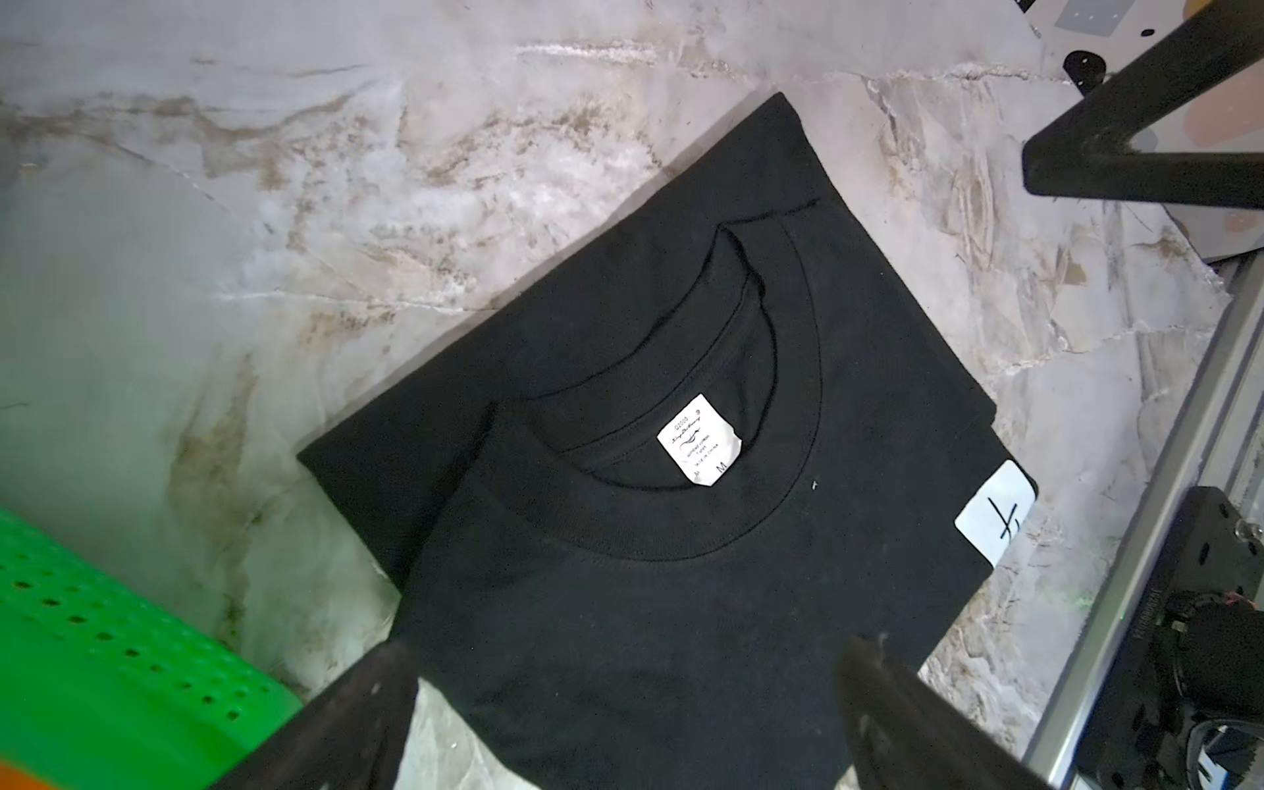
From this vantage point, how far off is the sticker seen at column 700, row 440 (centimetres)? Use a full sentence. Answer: From where the picture was taken, the sticker seen at column 700, row 440 is about 19.5 centimetres away.
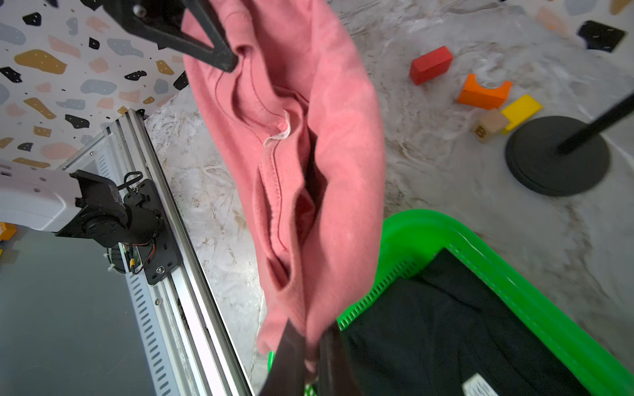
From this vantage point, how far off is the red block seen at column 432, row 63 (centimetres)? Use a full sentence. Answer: From where the picture was taken, the red block seen at column 432, row 63 is about 37.0 centimetres away.
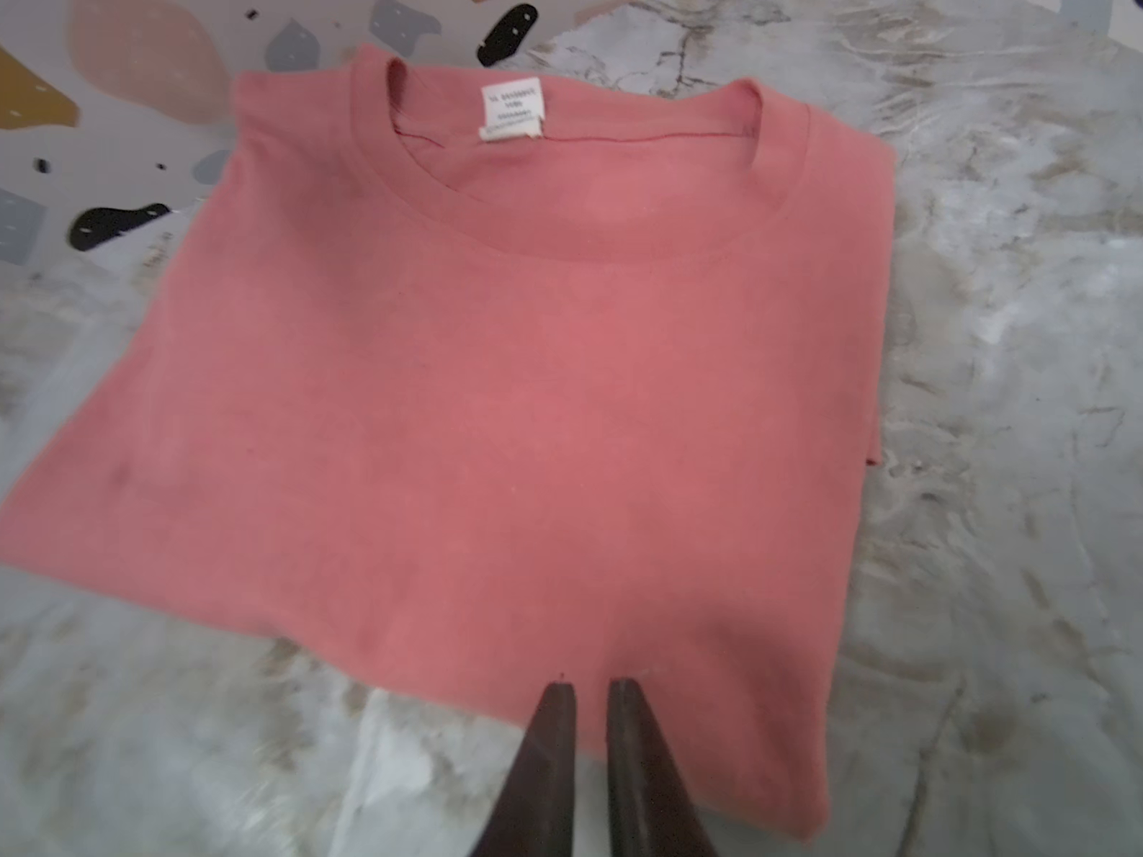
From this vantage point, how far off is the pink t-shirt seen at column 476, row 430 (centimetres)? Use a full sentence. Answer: From where the picture was taken, the pink t-shirt seen at column 476, row 430 is about 15.6 centimetres away.
